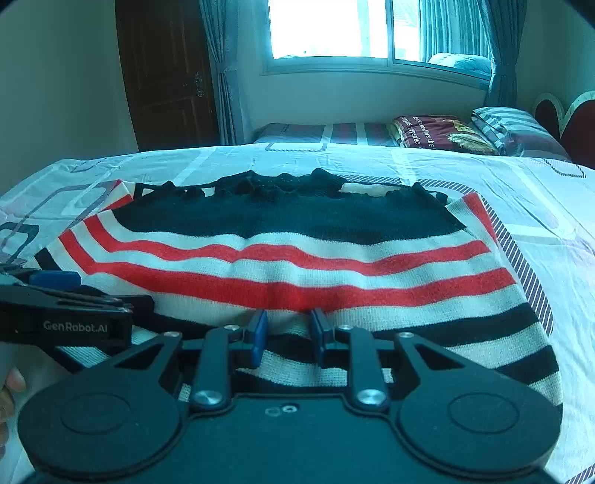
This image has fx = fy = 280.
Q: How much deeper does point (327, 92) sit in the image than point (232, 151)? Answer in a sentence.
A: Depth-wise, point (327, 92) exceeds point (232, 151) by 113 centimetres.
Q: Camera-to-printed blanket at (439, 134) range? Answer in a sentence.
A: The picture puts the printed blanket at (439, 134) at a depth of 109 centimetres.
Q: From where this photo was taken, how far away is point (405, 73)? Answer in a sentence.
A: Point (405, 73) has a depth from the camera of 142 centimetres.
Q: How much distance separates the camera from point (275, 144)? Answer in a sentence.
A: From the lens, point (275, 144) is about 48 centimetres away.
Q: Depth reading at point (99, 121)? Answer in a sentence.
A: In camera coordinates, point (99, 121) has a depth of 161 centimetres.
